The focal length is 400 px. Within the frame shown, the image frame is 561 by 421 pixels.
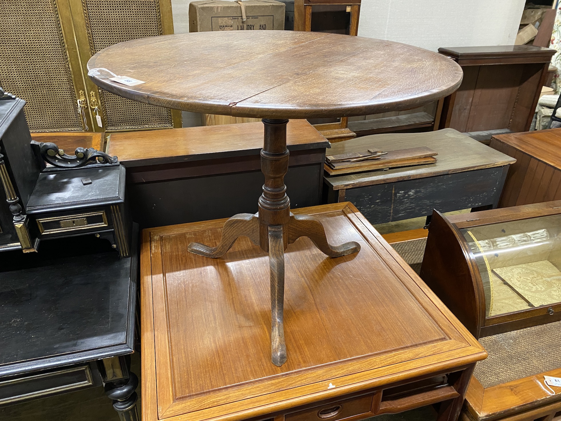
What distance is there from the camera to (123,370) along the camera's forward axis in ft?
3.68

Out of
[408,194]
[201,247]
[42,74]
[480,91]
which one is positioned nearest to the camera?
[201,247]

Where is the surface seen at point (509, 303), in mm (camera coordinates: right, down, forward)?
(851, 345, 1494)

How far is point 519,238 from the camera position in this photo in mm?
1622

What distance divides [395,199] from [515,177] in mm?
877

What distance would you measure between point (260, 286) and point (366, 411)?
521 millimetres

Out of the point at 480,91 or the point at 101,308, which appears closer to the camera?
the point at 101,308

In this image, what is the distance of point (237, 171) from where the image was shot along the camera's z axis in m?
1.69

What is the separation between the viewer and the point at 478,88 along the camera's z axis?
11.6ft

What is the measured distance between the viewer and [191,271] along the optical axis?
1.50 meters

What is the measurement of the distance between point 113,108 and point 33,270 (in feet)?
4.67

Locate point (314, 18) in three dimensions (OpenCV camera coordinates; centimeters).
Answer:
(22, -123, 259)

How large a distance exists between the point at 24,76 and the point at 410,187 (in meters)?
2.20

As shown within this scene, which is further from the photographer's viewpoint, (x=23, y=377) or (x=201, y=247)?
(x=201, y=247)

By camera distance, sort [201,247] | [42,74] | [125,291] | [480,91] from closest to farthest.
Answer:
[125,291]
[201,247]
[42,74]
[480,91]

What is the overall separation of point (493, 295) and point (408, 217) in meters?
0.63

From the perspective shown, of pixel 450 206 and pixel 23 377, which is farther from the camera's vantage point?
pixel 450 206

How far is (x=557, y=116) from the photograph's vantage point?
368 cm

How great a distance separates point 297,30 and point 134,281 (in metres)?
1.88

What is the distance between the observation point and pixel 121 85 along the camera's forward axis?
887 millimetres

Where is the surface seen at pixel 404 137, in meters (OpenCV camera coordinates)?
(0.70, -0.41, 2.26)

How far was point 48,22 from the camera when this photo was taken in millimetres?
2172

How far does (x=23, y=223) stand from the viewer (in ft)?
3.78
